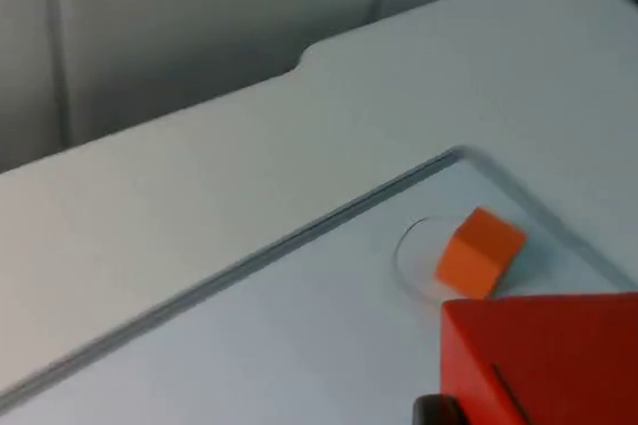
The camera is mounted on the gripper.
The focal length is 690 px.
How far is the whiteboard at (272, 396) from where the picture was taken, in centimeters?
51.1 cm
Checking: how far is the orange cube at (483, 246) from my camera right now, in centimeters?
58.1 cm
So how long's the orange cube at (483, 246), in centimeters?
7.2 cm
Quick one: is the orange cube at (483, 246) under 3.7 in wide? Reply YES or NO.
YES
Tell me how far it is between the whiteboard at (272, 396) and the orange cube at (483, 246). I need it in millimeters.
214 mm
